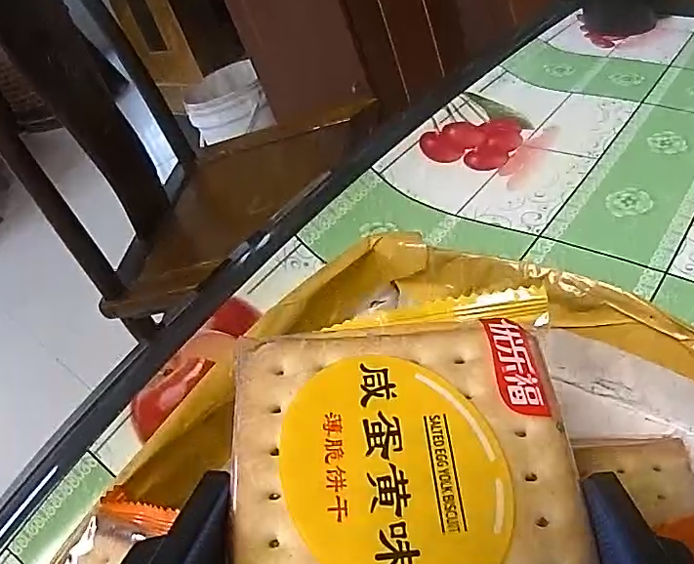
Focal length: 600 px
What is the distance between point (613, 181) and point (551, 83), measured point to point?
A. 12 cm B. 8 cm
A
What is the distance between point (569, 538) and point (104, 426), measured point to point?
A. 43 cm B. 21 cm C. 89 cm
B
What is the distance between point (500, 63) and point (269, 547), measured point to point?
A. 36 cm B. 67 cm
A
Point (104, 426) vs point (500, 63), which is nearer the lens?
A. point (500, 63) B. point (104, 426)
B
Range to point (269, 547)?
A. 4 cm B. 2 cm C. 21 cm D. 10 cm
D
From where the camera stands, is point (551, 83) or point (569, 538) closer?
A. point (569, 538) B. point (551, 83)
A
